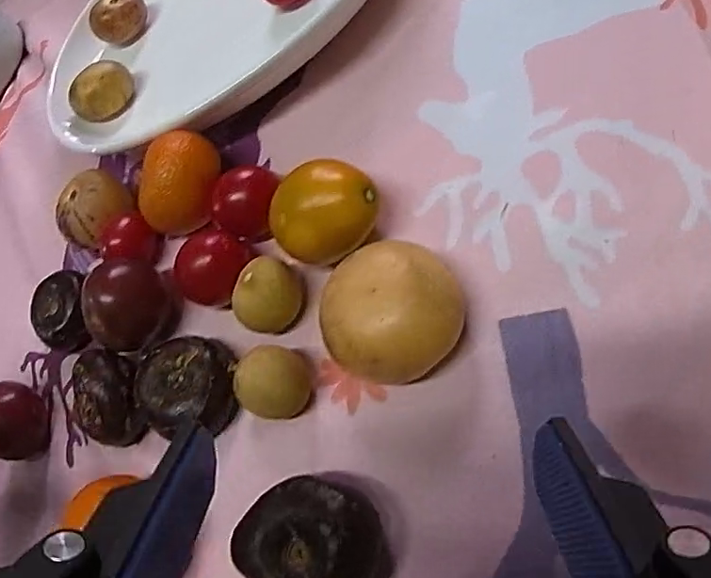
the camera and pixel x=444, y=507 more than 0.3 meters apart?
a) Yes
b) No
b

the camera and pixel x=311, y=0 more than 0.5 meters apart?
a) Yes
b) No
b

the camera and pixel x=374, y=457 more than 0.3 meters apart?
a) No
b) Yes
a

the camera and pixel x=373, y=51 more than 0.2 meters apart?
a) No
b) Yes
b

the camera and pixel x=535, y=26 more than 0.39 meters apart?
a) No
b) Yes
a

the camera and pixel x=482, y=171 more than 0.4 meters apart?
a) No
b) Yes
a

